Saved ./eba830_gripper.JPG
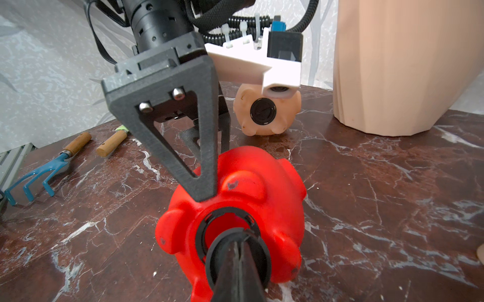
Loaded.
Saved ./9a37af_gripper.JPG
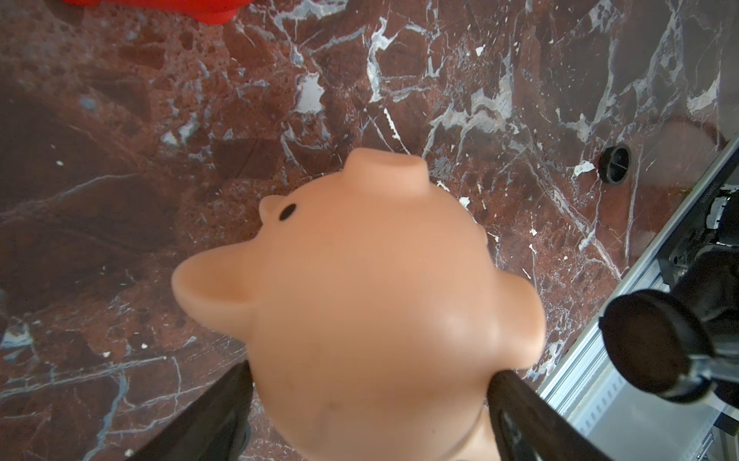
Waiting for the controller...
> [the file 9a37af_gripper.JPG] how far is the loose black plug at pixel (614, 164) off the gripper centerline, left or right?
The TCP must translate sideways to align with the loose black plug at pixel (614, 164), by 22.8 cm right.
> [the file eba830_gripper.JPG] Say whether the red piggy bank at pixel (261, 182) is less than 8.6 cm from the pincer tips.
yes
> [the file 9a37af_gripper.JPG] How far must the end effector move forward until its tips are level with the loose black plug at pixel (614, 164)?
Along where the gripper points, the separation between its tips and the loose black plug at pixel (614, 164) is 17.6 cm.
